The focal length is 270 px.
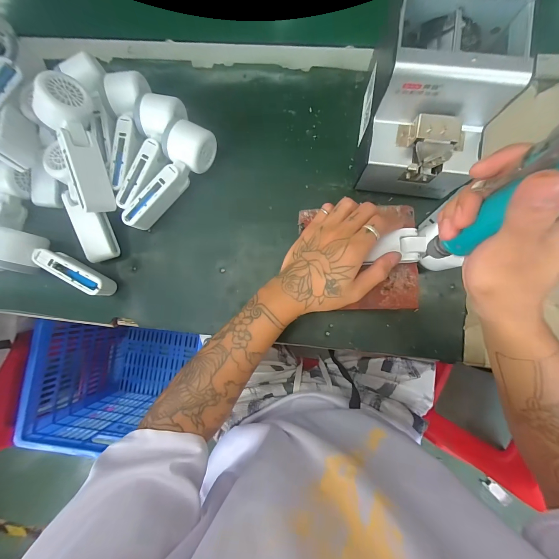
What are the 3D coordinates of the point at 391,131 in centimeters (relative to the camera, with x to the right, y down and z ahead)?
(12.8, -17.0, 31.4)

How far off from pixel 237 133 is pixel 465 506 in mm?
521

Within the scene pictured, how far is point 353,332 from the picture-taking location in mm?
375

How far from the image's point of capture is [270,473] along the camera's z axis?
0.280 m

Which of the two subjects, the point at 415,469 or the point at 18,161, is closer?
the point at 415,469

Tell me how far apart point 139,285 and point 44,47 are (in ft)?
1.344

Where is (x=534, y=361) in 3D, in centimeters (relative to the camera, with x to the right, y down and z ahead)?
(21.1, 6.8, 22.7)

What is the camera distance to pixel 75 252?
1.248 ft

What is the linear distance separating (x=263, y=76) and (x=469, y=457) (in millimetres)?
1049

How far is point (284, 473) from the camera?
0.930 ft

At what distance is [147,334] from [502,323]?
1179mm

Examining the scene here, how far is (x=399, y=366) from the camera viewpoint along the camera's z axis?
520 millimetres

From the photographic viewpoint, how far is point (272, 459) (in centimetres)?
30.1

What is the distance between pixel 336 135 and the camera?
40.2cm

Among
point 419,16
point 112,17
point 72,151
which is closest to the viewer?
point 419,16

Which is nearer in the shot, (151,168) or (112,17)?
(151,168)

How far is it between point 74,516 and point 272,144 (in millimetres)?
464

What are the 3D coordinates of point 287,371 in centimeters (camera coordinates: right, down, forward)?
(1.6, 18.7, 55.4)

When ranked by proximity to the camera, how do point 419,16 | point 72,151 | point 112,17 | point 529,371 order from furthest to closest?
point 112,17, point 72,151, point 419,16, point 529,371

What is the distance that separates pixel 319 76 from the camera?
403 millimetres

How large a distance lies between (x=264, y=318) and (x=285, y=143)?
267 mm

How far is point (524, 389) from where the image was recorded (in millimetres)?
246

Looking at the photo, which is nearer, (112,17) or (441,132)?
(441,132)
